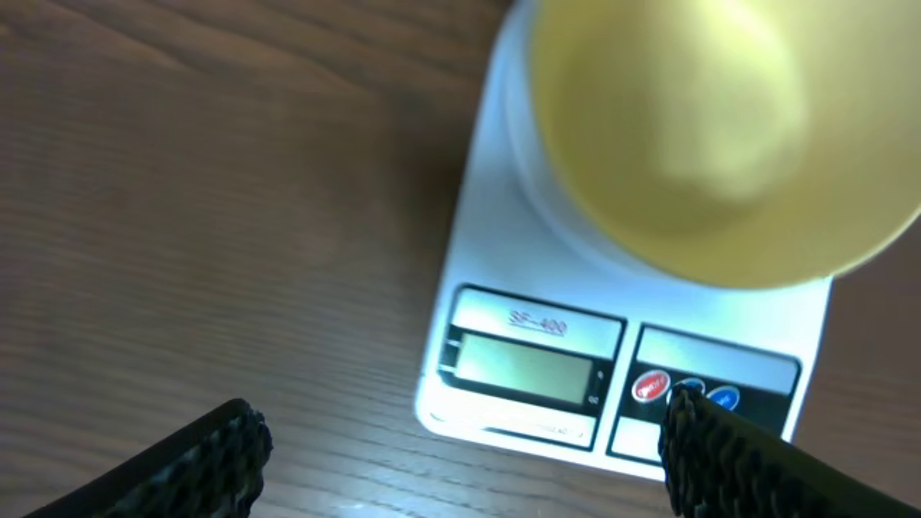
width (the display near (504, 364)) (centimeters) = 1.7
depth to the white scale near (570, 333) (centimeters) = 18.2
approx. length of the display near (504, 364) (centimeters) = 5.1
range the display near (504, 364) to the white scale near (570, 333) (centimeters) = 2.8
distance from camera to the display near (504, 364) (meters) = 0.182
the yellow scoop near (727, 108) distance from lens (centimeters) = 16.7
